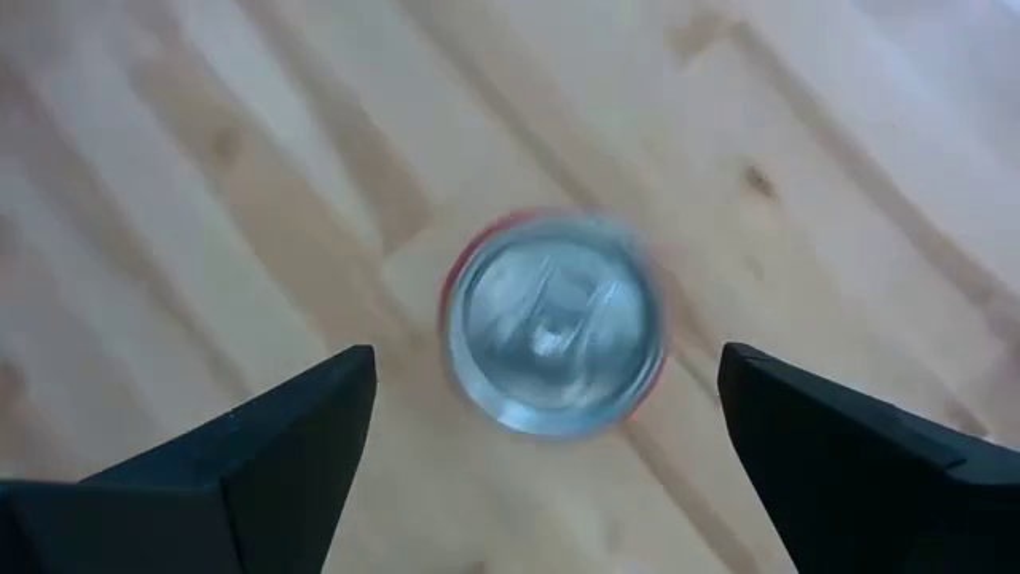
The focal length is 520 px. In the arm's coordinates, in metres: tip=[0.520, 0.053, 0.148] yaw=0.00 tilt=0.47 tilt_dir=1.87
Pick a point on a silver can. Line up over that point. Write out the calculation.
Silver can: at (550, 308)
Going straight down, the gripper lands at: (560, 370)
Gap right in the image ~ -0.002 m
Gap up in the image ~ 0.015 m
Image right, in the arm's axes = (cos(yaw), sin(yaw)) = (cos(0.00), sin(0.00)) = (1.000, 0.000)
Image up, in the arm's axes = (-sin(yaw), cos(yaw)) = (0.000, 1.000)
Move = gap right * image right + gap up * image up = -0.002 * (1.000, 0.000) + 0.015 * (0.000, 1.000) = (-0.002, 0.015) m
Target = tip + move = (0.520, 0.053) + (-0.002, 0.015) = (0.518, 0.068) m
Distance to move = sqrt((-0.002)**2 + 0.015**2) = 0.015 m
Lined up before the move (within 0.02 m)? 0.015 < 0.02, so yes
